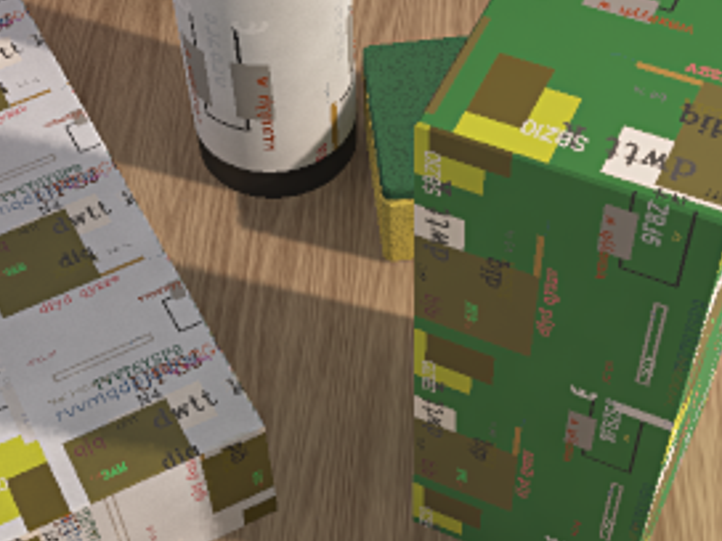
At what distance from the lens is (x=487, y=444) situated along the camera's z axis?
0.410m

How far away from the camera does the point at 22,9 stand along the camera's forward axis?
0.538 m

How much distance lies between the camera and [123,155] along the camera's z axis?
1.857 ft

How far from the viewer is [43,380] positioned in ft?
1.444

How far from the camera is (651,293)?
328mm

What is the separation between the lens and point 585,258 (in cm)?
33.0

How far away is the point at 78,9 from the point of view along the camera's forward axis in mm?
615
